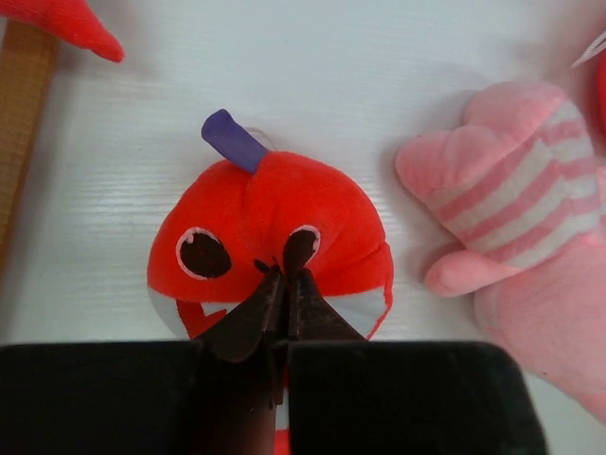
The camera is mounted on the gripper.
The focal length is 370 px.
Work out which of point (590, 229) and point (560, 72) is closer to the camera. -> Point (590, 229) is nearer the lens.
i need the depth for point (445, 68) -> Estimated at 23.4 cm.
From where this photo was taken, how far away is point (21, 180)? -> Its depth is about 18.7 cm.
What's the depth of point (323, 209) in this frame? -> 14.5 cm from the camera.
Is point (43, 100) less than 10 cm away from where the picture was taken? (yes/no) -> No.
